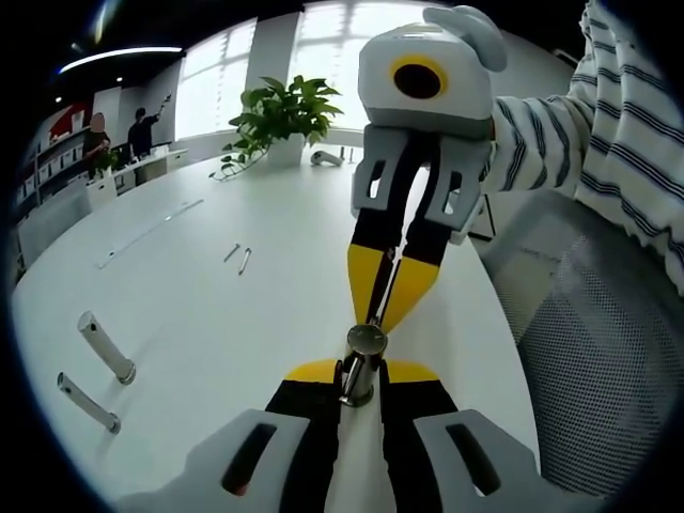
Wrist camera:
Which is further off, the metal pin seen at <363, 359> or pixel <219, 94>? -> Pixel <219, 94>
Which one's further back, pixel <499, 297> or pixel <205, 198>? -> Pixel <205, 198>
From this vantage point, how far off is pixel <248, 329>? -> 16.9 cm
Tell me the distance from the viewpoint to pixel <188, 368>. -> 12.3 cm
Give the 3D distance separating the metal pin seen at <363, 359> and pixel <266, 354>. -> 9.1 cm
